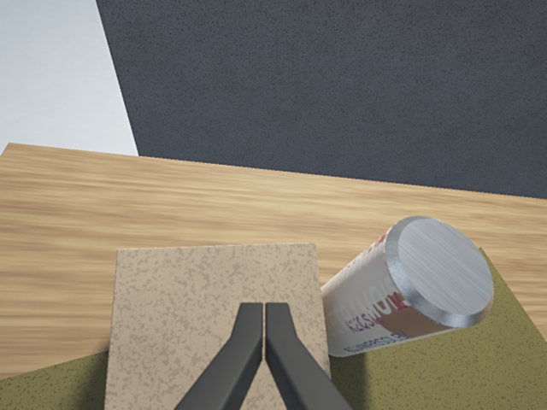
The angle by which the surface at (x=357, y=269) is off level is 90°.
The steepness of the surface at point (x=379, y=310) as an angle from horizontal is 90°.
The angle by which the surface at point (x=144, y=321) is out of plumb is 75°.
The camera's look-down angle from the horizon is 56°.
